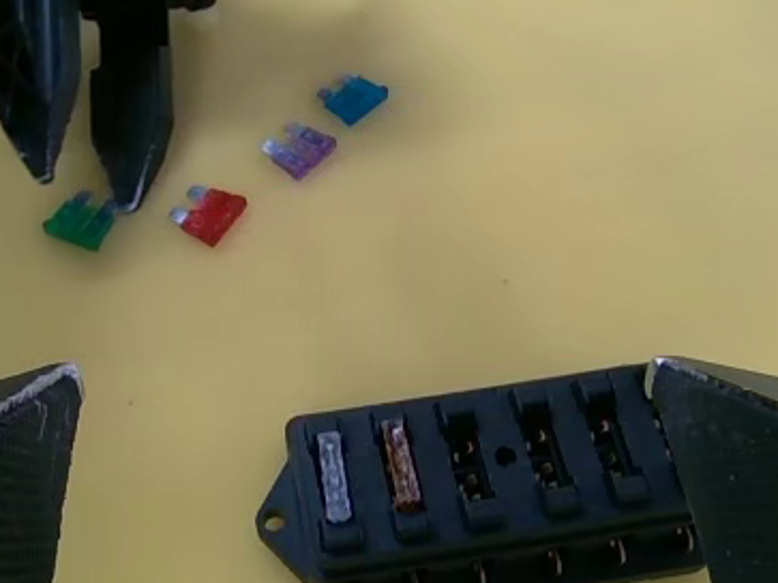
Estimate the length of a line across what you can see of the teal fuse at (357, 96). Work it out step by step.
True size ≈ 2.1 cm
Edge pixels: (329, 111), (383, 84)
Size in the image = √((383 − 329)² + (111 − 84)²) = 60 px
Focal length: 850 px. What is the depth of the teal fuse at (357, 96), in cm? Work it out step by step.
Depth = focal length × true size / size in the image = 850 × 2.1 / 60 = 29.8 cm
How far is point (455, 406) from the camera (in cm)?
20.1
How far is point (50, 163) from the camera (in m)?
0.23
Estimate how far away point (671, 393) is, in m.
0.10
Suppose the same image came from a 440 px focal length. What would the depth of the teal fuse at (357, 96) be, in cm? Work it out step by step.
Depth = focal length × true size / size in the image = 440 × 2.1 / 60 = 15.4 cm
